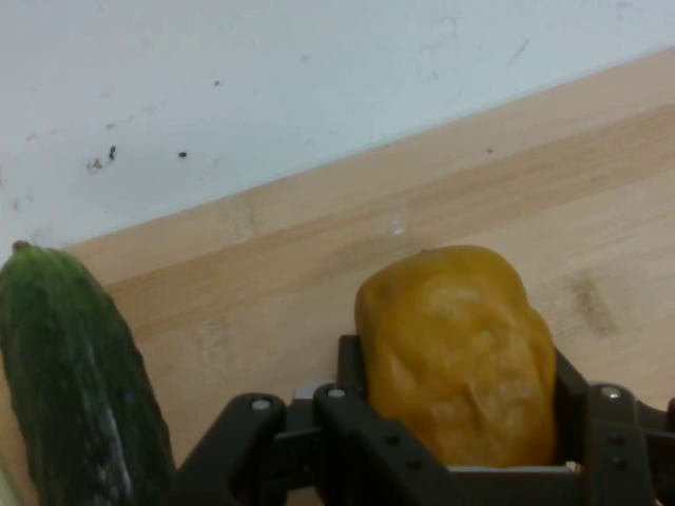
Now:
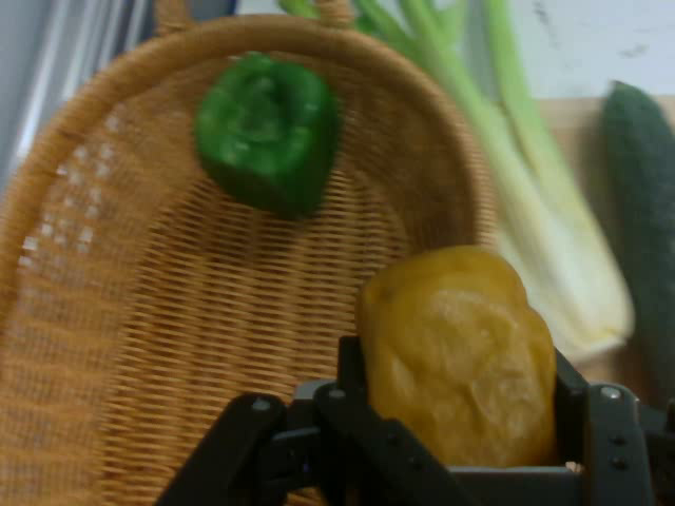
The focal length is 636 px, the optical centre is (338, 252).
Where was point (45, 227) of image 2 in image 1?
out of view
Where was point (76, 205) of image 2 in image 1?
out of view
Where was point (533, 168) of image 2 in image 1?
out of view
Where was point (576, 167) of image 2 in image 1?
[11, 404]
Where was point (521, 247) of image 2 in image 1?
out of view
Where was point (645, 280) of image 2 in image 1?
out of view
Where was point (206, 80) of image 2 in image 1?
out of view
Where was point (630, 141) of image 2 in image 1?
[21, 376]
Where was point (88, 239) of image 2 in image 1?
out of view
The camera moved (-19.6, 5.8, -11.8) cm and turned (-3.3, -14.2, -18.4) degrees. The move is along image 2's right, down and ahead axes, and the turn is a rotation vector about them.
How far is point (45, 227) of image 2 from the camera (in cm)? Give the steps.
Same point in image 1: out of view, so can't triangulate
Estimated depth ≈ 37.9 cm
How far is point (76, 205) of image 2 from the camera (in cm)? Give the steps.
Same point in image 1: out of view, so can't triangulate
Estimated depth ≈ 39.3 cm
